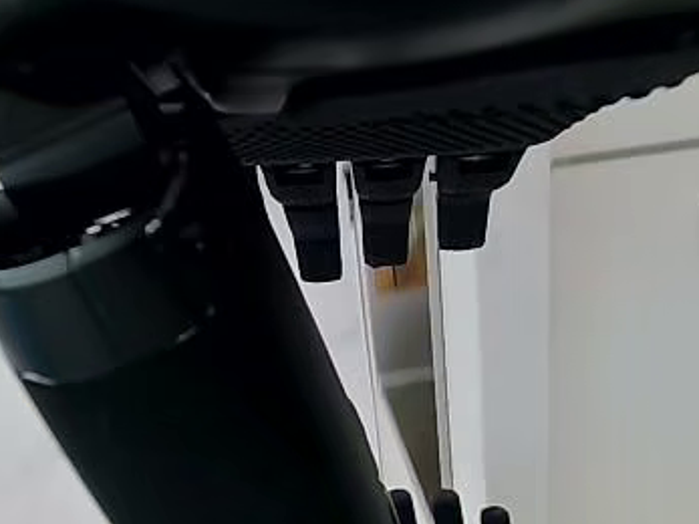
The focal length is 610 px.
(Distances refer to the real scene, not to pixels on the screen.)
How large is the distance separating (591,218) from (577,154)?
0.119 feet

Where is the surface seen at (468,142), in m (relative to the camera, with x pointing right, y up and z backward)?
(0.015, 0.015, -0.080)

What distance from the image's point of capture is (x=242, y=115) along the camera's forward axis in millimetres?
61

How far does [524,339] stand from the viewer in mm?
346

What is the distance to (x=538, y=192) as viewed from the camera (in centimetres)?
32.8

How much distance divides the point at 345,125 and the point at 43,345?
3.8 cm

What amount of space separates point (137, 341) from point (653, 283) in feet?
1.166

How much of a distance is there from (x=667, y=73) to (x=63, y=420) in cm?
6.7

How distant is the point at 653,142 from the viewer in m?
0.333

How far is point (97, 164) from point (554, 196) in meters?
0.310

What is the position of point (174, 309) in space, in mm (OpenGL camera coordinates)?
(-17, -5, -58)

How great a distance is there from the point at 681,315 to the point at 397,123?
350mm

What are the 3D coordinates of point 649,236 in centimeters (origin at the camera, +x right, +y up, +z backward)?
(16.3, 1.2, -34.8)

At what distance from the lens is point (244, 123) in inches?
2.51

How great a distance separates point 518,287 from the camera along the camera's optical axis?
338mm

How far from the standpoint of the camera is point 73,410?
5.8cm

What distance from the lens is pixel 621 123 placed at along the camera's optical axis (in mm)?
328

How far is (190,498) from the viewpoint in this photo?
6.2 centimetres
